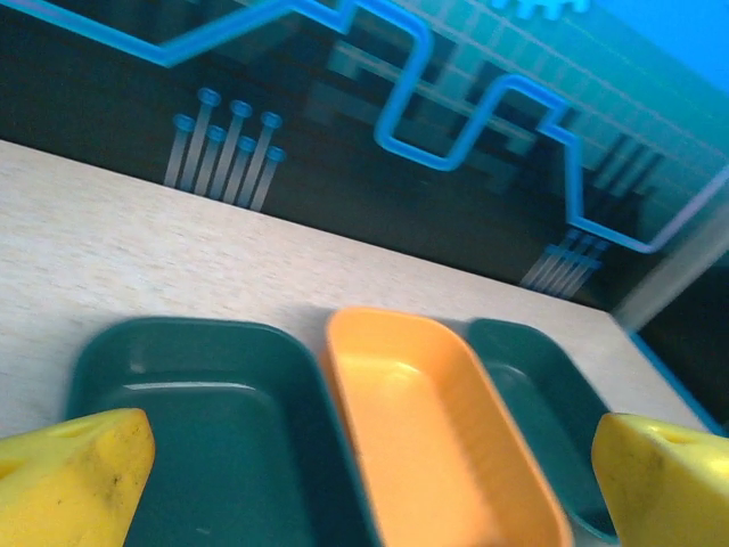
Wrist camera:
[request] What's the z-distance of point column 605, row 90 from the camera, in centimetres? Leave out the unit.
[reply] 60.3
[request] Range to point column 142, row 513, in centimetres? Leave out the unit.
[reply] 26.8
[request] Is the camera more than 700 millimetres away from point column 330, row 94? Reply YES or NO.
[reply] NO
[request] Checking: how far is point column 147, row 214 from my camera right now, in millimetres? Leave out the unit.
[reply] 492
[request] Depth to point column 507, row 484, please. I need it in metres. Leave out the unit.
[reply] 0.373
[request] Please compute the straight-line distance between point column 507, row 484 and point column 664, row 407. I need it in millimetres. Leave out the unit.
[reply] 476
